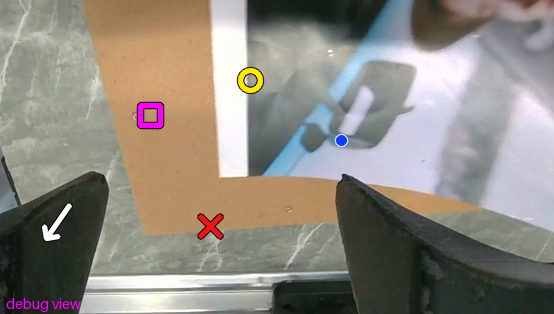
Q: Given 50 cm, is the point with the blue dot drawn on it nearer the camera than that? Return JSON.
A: {"value": true}
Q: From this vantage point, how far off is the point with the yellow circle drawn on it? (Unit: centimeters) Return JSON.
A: {"value_cm": 21.8}
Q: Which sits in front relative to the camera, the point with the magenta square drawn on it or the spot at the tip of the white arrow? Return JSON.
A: {"value": "spot at the tip of the white arrow"}
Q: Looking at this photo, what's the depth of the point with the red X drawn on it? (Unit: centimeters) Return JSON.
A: {"value_cm": 27.6}
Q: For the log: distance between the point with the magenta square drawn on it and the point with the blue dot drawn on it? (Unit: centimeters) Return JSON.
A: {"value_cm": 11.0}
